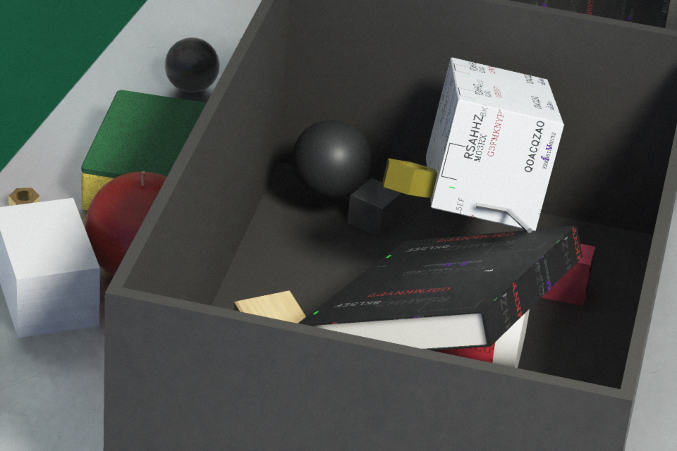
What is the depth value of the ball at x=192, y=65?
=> 1.72 m
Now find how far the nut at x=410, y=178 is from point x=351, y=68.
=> 0.19 m
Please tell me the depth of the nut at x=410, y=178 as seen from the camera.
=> 1.44 m
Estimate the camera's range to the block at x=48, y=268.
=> 1.47 m
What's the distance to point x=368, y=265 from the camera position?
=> 1.58 m
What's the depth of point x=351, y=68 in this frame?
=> 1.61 m
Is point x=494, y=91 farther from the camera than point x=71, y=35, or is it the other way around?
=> point x=71, y=35
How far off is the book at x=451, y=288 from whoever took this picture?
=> 1.35 m
